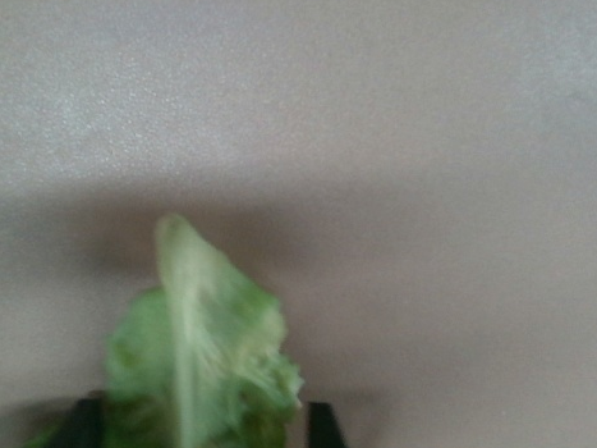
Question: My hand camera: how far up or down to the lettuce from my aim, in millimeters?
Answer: up: 26mm

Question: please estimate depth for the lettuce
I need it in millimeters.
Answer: 131mm

